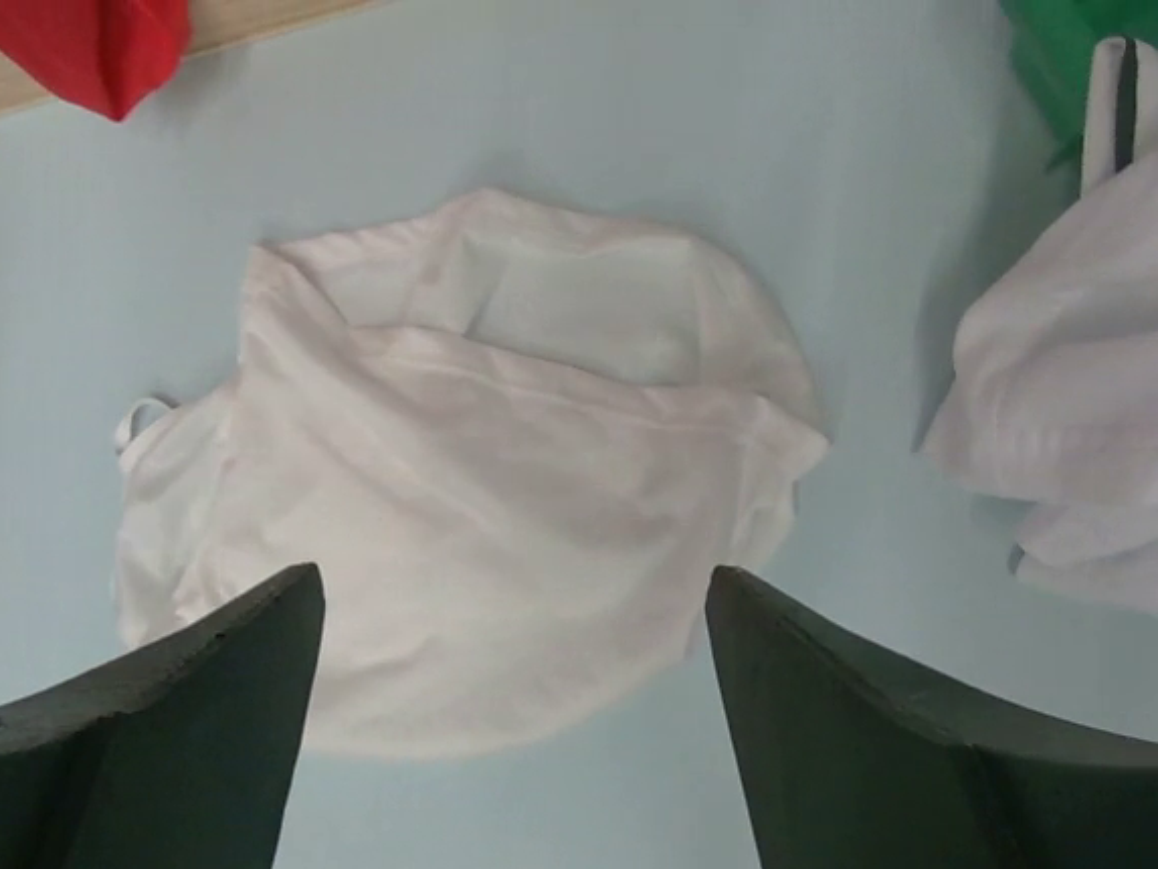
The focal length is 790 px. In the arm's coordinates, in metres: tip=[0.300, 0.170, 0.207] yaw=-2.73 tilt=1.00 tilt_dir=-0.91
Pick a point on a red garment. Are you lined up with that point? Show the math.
Red garment: pixel (100, 51)
Going straight down, the gripper lands at: (686, 555)
Error right in the picture ≈ -0.246 m
Error up in the picture ≈ 0.231 m
Picture right, in the arm's axes = (cos(yaw), sin(yaw)) = (cos(-2.73), sin(-2.73)) = (-0.916, -0.400)
Picture up, in the arm's axes = (-sin(yaw), cos(yaw)) = (0.400, -0.916)
Move = error right × picture right + error up × picture up = -0.246 × (-0.916, -0.400) + 0.231 × (0.400, -0.916) = (0.318, -0.113) m
New position = tip + move = (0.300, 0.170) + (0.318, -0.113) = (0.618, 0.057) m
Distance to move = √(0.318² + (-0.113)²) = 0.337 m
Lined up (within 0.02 m)? 0.337 ≥ 0.02, so no
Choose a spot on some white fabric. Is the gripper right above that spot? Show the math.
White fabric: pixel (518, 415)
Going straight down, the gripper lands at: (686, 555)
Error right in the picture ≈ -0.072 m
Error up in the picture ≈ 0.062 m
Picture right, in the arm's axes = (cos(yaw), sin(yaw)) = (cos(-2.73), sin(-2.73)) = (-0.916, -0.400)
Picture up, in the arm's axes = (-sin(yaw), cos(yaw)) = (0.400, -0.916)
Move = error right × picture right + error up × picture up = -0.072 × (-0.916, -0.400) + 0.062 × (0.400, -0.916) = (0.091, -0.028) m
New position = tip + move = (0.300, 0.170) + (0.091, -0.028) = (0.391, 0.142) m
Distance to move = √(0.091² + (-0.028)²) = 0.095 m
Lined up (within 0.02 m)? 0.095 ≥ 0.02, so no
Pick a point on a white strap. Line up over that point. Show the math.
White strap: pixel (136, 423)
Going straight down, the gripper lands at: (686, 555)
Error right in the picture ≈ -0.292 m
Error up in the picture ≈ 0.072 m
Picture right, in the arm's axes = (cos(yaw), sin(yaw)) = (cos(-2.73), sin(-2.73)) = (-0.916, -0.400)
Picture up, in the arm's axes = (-sin(yaw), cos(yaw)) = (0.400, -0.916)
Move = error right × picture right + error up × picture up = -0.292 × (-0.916, -0.400) + 0.072 × (0.400, -0.916) = (0.296, 0.051) m
New position = tip + move = (0.300, 0.170) + (0.296, 0.051) = (0.596, 0.221) m
Distance to move = √(0.296² + 0.051²) = 0.300 m
Already lined up (within 0.02 m)? 0.300 ≥ 0.02, so no
